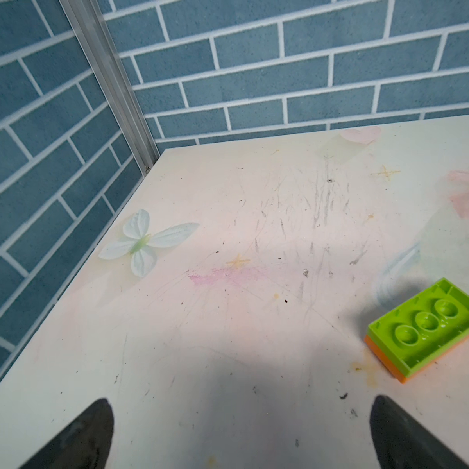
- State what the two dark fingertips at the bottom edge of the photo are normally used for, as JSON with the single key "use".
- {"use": "gripping objects"}
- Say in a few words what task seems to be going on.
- Reaching to pick up a toy brick
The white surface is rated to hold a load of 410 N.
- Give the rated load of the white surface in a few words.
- 410 N
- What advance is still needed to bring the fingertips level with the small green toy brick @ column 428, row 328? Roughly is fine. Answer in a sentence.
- Looking down the gripper's axis, the fingertips are behind the small green toy brick @ column 428, row 328 by 67 mm.
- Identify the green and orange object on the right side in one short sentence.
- It is a toy building brick, or two stacked together.
